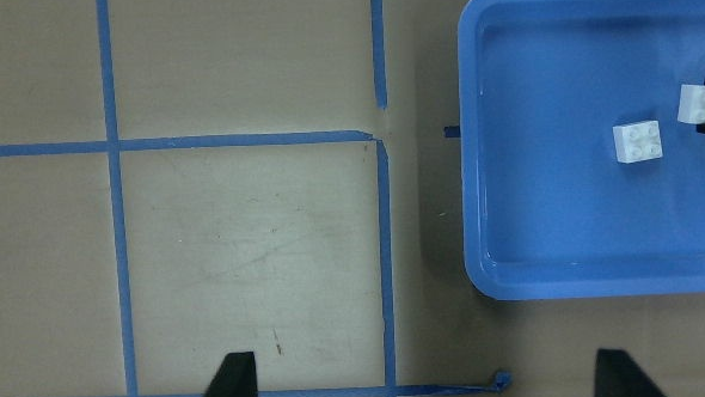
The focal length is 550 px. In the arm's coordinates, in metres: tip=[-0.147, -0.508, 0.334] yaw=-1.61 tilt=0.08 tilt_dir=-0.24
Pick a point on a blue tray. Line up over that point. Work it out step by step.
Blue tray: at (564, 62)
Spot straight below the gripper: (396, 206)
Offset right in the image ≈ 0.151 m
Offset up in the image ≈ 0.125 m
Image right, in the arm's axes = (cos(yaw), sin(yaw)) = (cos(-1.61), sin(-1.61)) = (-0.039, -0.999)
Image up, in the arm's axes = (-sin(yaw), cos(yaw)) = (0.999, -0.039)
Move = offset right × image right + offset up × image up = 0.151 × (-0.039, -0.999) + 0.125 × (0.999, -0.039) = (0.119, -0.156) m
New position = tip + move = (-0.147, -0.508) + (0.119, -0.156) = (-0.028, -0.664) m
Length of the move = √(0.119² + (-0.156)²) = 0.196 m
Lined up before the move (within 0.02 m)? 0.196 ≥ 0.02, so no
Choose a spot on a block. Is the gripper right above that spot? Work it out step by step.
Block: at (638, 140)
Spot straight below the gripper: (396, 206)
Offset right in the image ≈ 0.208 m
Offset up in the image ≈ 0.056 m
Image right, in the arm's axes = (cos(yaw), sin(yaw)) = (cos(-1.61), sin(-1.61)) = (-0.039, -0.999)
Image up, in the arm's axes = (-sin(yaw), cos(yaw)) = (0.999, -0.039)
Move = offset right × image right + offset up × image up = 0.208 × (-0.039, -0.999) + 0.056 × (0.999, -0.039) = (0.048, -0.210) m
New position = tip + move = (-0.147, -0.508) + (0.048, -0.210) = (-0.099, -0.718) m
Length of the move = √(0.048² + (-0.210)²) = 0.215 m
Lined up (within 0.02 m)? 0.215 ≥ 0.02, so no
